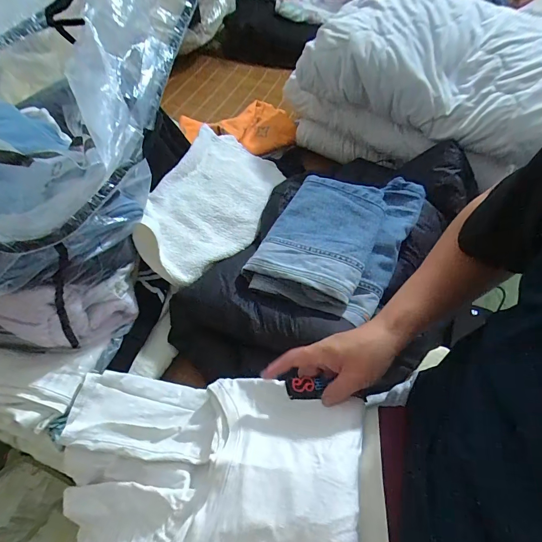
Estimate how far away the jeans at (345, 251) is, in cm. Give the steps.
Edges: (402, 178), (340, 318)
True span ≈ 23.2 cm
Span in pixels = √((402 - 340)² + (318 - 178)²) = 153 px
Focal length ≈ 360 px
Depth = focal length × true span / span in pixels = 360 × 23.2 / 153 = 54.6 cm
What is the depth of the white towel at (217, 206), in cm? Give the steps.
Edges: (251, 153), (157, 273)
True span ≈ 26.4 cm
Span in pixels = √((251 - 157)² + (273 - 153)²) = 152 px
Depth = focal length × true span / span in pixels = 360 × 26.4 / 152 = 62.5 cm
